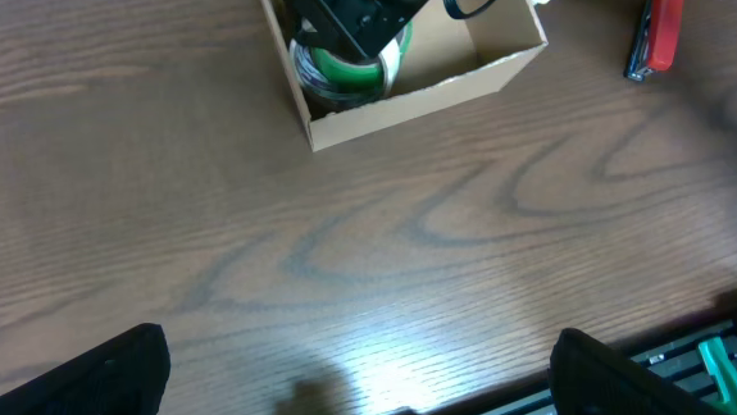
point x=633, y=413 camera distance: 0.069 meters
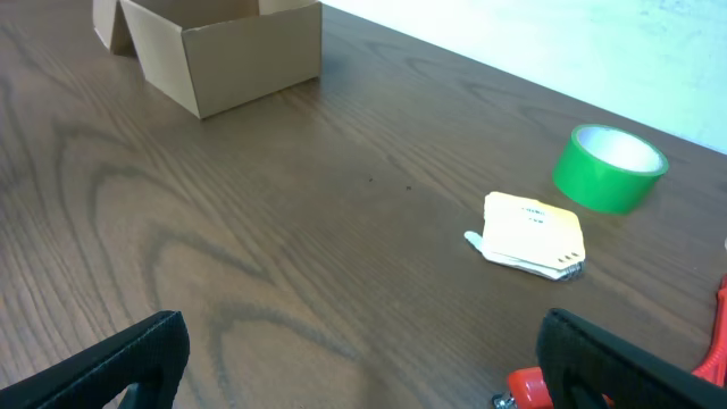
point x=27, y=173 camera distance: 0.334 meters
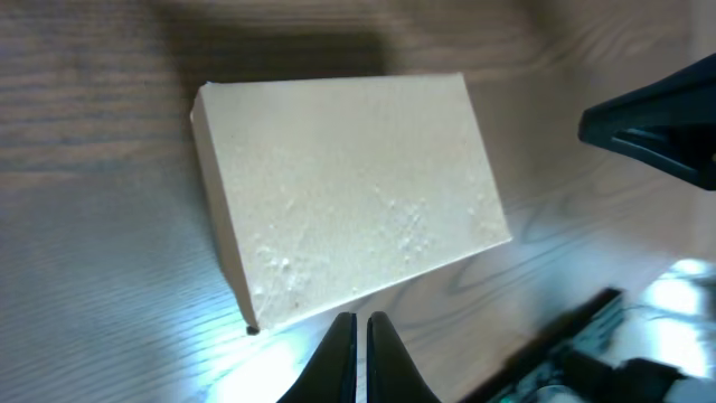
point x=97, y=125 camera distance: 0.254 meters
